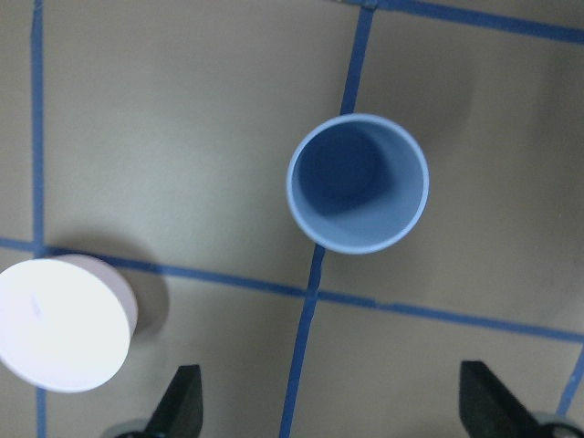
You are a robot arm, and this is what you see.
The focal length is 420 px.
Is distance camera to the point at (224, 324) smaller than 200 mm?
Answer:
no
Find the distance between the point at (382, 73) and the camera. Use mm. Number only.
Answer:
360
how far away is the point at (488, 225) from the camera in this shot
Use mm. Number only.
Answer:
393
